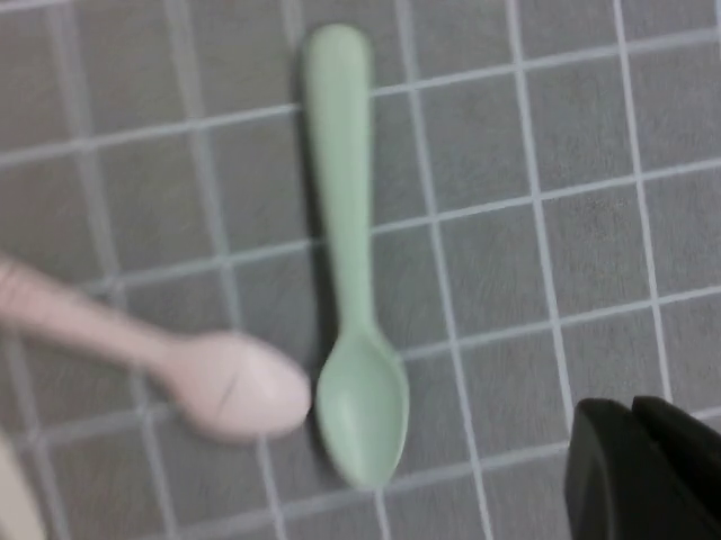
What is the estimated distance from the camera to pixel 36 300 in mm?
250

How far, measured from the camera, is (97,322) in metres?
0.25

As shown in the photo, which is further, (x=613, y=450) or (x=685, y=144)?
(x=685, y=144)

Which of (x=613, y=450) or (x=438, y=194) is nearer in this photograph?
(x=613, y=450)

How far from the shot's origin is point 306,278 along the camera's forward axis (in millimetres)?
256

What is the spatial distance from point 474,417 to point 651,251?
9.4cm

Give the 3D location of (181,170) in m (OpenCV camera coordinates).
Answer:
(-0.063, -0.040, 0.248)

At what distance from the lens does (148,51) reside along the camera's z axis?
0.24 metres

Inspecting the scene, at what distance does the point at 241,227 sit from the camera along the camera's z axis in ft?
0.83

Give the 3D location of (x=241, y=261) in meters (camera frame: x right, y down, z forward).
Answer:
(-0.043, -0.007, 0.253)

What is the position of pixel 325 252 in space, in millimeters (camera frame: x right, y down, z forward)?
(-12, -10, 256)

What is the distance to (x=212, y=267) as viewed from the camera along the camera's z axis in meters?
0.25

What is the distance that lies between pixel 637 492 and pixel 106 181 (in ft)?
0.71

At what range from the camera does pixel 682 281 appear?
268mm

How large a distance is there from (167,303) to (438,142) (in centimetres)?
11.7

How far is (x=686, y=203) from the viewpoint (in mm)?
264

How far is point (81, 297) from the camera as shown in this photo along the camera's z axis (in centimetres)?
25.2

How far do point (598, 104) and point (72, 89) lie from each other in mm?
192

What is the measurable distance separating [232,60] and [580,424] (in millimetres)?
189

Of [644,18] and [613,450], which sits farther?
[644,18]

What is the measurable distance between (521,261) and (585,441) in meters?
0.16
